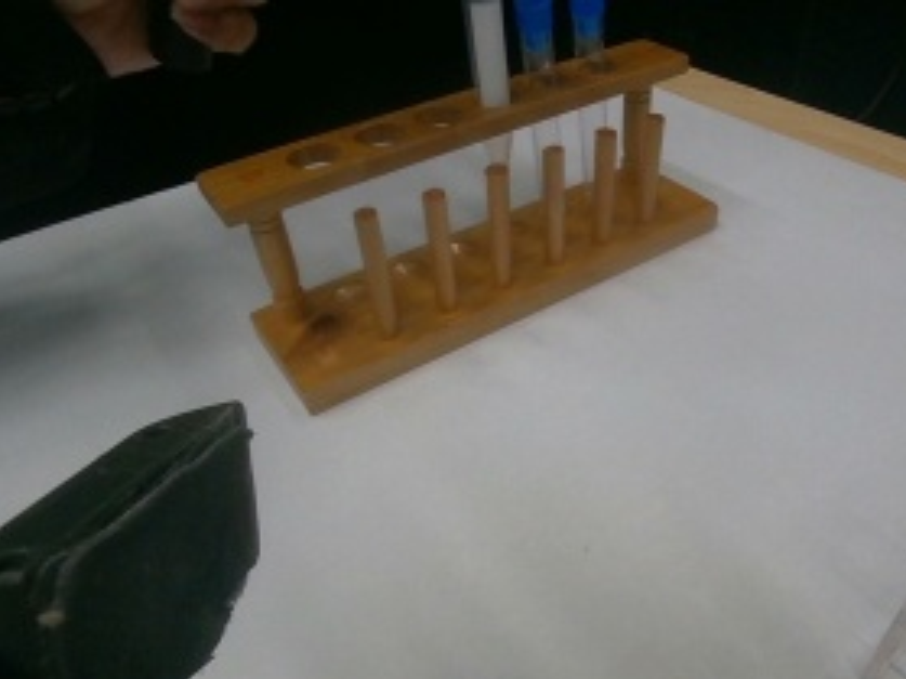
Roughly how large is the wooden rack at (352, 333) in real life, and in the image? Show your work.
True size ≈ 19.8 cm
Edges: (271, 288), (660, 134)
Size in pixels = sqrt((660 - 271)^2 + (288 - 134)^2) = 418 px
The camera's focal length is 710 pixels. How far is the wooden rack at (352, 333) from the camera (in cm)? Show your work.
Depth = focal length * true size / size in pixels = 710 * 19.8 / 418 = 33.6 cm
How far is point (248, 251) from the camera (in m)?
0.398
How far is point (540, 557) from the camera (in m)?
0.241
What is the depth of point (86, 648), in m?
0.059
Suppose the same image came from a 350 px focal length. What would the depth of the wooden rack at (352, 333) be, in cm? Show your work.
Depth = focal length * true size / size in pixels = 350 * 19.8 / 418 = 16.6 cm
